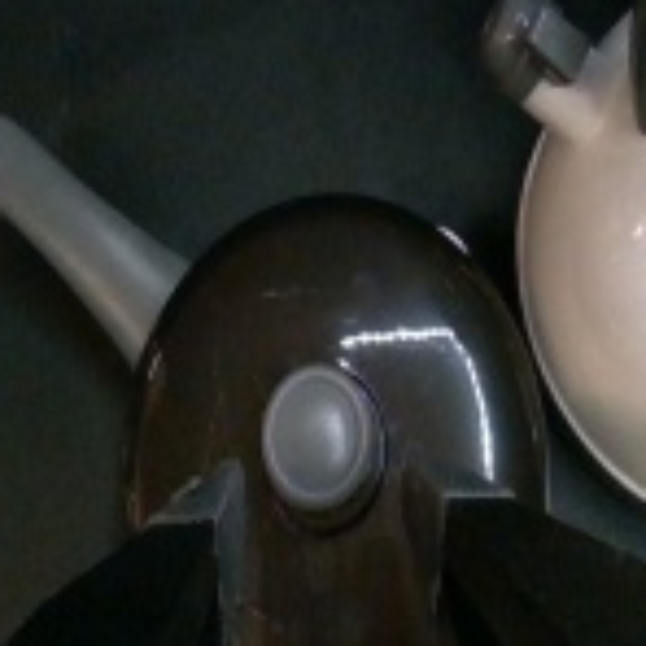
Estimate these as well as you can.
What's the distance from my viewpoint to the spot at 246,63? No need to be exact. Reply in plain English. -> The camera is separated from the spot at 246,63 by 0.28 meters.
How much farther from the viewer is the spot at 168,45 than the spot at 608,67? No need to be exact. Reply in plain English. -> Measured from the camera, the spot at 168,45 sits behind the spot at 608,67 by 0.11 meters.
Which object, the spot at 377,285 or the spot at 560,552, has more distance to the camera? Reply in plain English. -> Comparing the spot at 377,285 with the spot at 560,552, the object at greater depth is the spot at 377,285.
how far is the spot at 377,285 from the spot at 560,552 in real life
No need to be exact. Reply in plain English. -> The 3D distance between the spot at 560,552 and the spot at 377,285 comes to 0.10 meters.
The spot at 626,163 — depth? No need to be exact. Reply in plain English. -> The distance between the lens and the spot at 626,163 is 0.18 meters.
